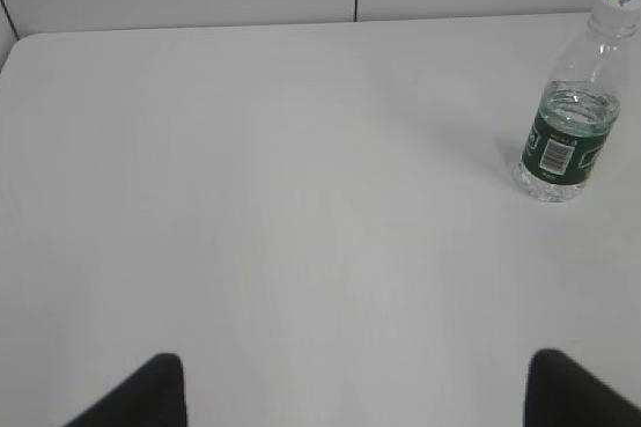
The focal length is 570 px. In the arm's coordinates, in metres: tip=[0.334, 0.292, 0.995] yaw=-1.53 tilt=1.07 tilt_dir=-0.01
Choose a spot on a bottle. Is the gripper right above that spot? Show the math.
Bottle: at (569, 131)
Spot straight below the gripper: below the picture
Gap right in the picture ≈ 0.186 m
Gap up in the picture ≈ 0.300 m
Picture right, in the arm's axes = (cos(yaw), sin(yaw)) = (cos(-1.53), sin(-1.53)) = (0.041, -0.999)
Picture up, in the arm's axes = (-sin(yaw), cos(yaw)) = (0.999, 0.041)
Move = gap right × picture right + gap up × picture up = 0.186 × (0.041, -0.999) + 0.300 × (0.999, 0.041) = (0.307, -0.174) m
Goal = tip + move = (0.334, 0.292) + (0.307, -0.174) = (0.641, 0.118) m
Length of the move = √(0.307² + (-0.174)²) = 0.353 m
Lined up (within 0.02 m)? 0.353 ≥ 0.02, so no
